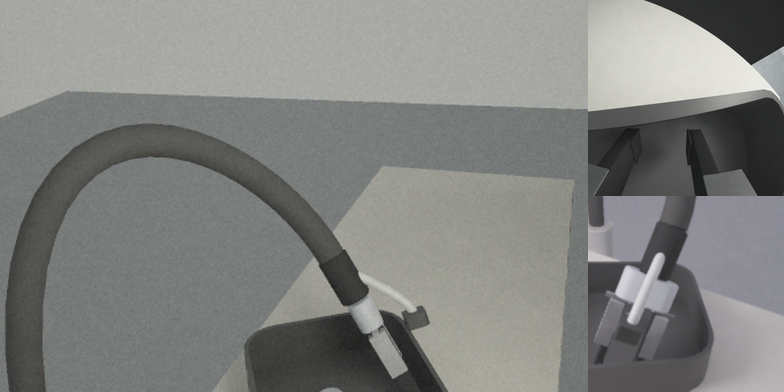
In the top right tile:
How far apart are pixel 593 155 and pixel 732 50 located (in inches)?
10.68

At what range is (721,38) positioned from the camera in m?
0.413

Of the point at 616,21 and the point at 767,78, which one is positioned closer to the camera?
the point at 616,21

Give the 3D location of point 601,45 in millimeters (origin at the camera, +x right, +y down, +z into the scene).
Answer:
(-103, -67, 108)

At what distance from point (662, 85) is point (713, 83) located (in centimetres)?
7.5

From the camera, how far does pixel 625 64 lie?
0.382ft

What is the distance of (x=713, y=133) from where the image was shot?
0.140 m

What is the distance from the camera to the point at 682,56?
0.500 ft

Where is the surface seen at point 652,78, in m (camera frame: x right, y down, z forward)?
(-0.038, -0.022, 0.127)

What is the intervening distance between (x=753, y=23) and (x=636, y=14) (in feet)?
1.226

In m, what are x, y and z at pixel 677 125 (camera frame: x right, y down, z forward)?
(-0.008, 0.030, 0.123)

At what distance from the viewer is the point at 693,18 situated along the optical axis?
37.1 cm

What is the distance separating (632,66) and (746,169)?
228 millimetres

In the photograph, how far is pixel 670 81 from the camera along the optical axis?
5.34 inches

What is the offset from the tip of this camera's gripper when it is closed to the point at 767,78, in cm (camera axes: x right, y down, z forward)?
(174.8, -43.5, 193.3)

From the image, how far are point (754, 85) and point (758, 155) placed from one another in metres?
0.134

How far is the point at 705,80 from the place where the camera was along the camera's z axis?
15.9 centimetres

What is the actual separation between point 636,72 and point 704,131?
10.5 centimetres

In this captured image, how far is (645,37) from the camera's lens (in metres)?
0.137

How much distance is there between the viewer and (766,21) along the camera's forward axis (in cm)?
27.2

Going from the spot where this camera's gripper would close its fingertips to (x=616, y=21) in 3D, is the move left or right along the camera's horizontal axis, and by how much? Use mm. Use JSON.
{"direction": "left", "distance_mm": 78}
